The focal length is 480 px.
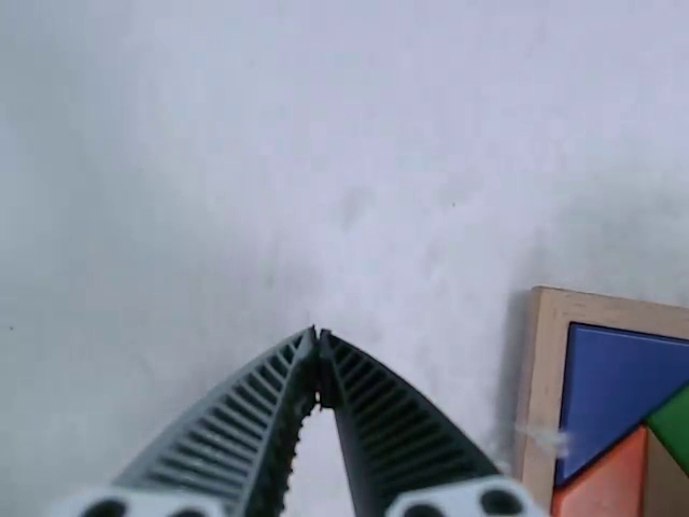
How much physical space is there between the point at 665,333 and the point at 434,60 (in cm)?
11.1

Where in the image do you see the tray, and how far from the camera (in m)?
(537, 366), 0.144 m

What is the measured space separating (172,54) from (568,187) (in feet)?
0.45

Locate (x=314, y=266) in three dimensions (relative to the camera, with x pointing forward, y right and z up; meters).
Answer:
(0.156, -0.010, -0.002)

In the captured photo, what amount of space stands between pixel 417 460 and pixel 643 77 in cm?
15.1

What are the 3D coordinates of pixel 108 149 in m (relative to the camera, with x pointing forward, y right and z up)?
(0.160, -0.077, 0.036)

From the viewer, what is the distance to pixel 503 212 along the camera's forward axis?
0.16 meters

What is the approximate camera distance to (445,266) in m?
0.16

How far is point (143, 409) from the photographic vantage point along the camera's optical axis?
15.2 cm

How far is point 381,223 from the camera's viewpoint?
0.517 ft

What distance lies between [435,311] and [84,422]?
11.5cm

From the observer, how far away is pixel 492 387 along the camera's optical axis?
15.3 cm

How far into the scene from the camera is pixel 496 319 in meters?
0.15

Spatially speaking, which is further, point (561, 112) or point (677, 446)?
point (561, 112)

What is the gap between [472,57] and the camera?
6.41 inches

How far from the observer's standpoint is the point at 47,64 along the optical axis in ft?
0.54
